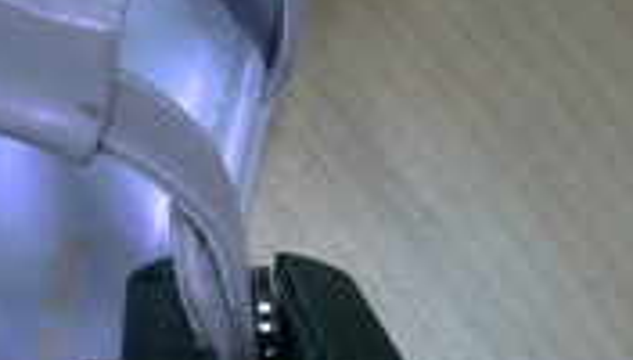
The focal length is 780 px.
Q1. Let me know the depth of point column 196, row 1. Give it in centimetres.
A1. 12.1

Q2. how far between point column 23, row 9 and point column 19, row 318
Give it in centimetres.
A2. 5.6

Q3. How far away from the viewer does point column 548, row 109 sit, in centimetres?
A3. 15.5

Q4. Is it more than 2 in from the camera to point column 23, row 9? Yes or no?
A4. Yes

